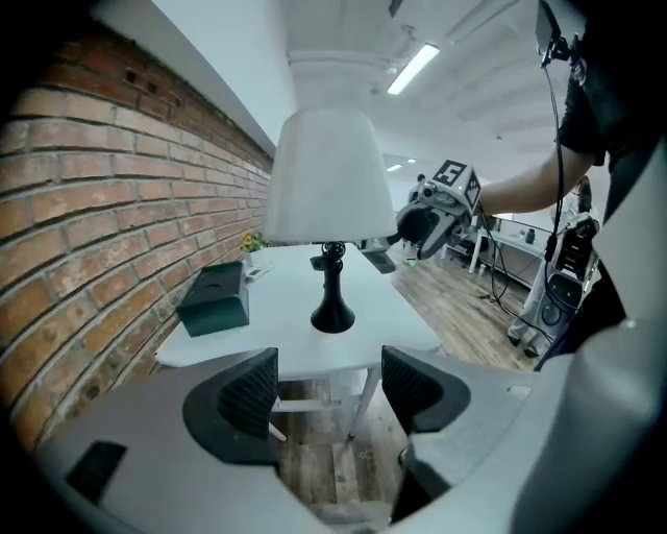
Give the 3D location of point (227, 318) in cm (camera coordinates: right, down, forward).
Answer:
(-22.7, 10.6, 29.9)

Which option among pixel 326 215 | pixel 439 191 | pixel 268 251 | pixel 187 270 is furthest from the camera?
pixel 268 251

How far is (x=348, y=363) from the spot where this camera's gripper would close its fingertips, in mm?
171

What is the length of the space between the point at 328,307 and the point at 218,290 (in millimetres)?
253

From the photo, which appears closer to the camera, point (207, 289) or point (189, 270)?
point (207, 289)

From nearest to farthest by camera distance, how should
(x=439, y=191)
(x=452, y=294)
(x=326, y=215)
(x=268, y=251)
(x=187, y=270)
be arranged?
(x=326, y=215)
(x=439, y=191)
(x=187, y=270)
(x=268, y=251)
(x=452, y=294)

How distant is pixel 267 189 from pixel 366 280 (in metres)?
1.166

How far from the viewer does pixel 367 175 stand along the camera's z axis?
0.177 m

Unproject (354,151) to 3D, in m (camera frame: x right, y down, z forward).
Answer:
(0.028, -0.146, 0.167)

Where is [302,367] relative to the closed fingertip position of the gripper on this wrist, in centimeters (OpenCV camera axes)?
(-5.7, 11.0, 12.7)

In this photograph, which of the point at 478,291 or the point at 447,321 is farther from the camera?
the point at 478,291

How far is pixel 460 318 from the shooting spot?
1.428m

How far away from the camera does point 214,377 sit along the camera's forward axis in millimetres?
45

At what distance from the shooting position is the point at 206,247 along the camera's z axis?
486mm

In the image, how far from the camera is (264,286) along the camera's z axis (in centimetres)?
49.0

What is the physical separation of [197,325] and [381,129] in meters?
3.901

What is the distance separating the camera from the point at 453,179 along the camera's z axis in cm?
20.2

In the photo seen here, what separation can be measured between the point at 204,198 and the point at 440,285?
107.33 inches

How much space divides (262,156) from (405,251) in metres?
3.443

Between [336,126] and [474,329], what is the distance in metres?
2.002

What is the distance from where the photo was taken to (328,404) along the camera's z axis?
0.372 m

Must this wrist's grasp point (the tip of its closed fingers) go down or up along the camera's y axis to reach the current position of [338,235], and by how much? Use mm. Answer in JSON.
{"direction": "up", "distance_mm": 92}

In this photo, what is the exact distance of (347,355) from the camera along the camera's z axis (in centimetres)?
26.0

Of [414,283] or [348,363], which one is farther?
[414,283]

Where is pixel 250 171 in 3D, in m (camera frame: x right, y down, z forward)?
(-0.513, -0.619, 0.836)

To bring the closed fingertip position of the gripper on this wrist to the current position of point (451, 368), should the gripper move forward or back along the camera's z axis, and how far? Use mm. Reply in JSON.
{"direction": "back", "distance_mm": 62}

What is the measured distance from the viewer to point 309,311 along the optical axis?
37.5cm
